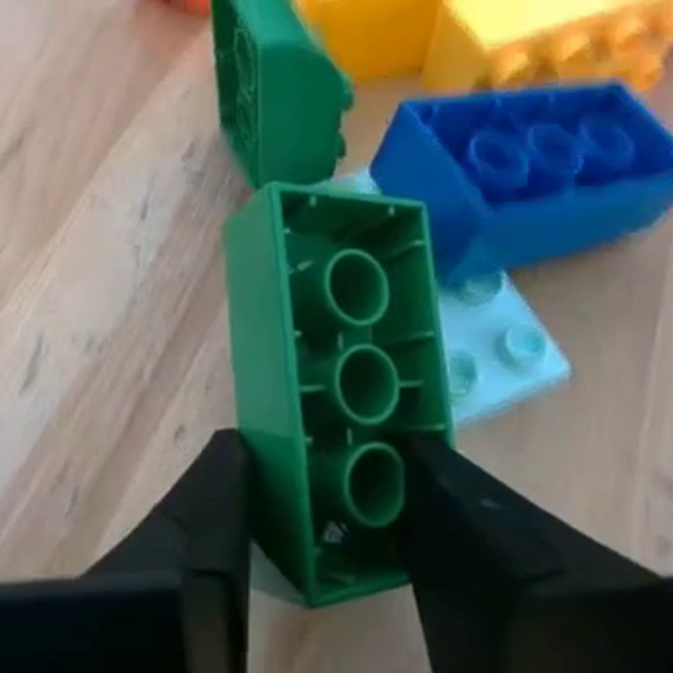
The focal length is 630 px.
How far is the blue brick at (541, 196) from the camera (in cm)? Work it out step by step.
Physical size ≈ 3.7 cm
Opposite edges: (513, 90), (558, 257)
Size in pixels = √((558 − 513)² + (257 − 90)²) = 173 px
Distance from the camera = focal length × physical size / size in pixels = 630 × 3.7 / 173 = 13.5 cm
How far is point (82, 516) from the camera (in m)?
0.123
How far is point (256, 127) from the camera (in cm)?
13.7
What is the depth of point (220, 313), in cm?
14.3
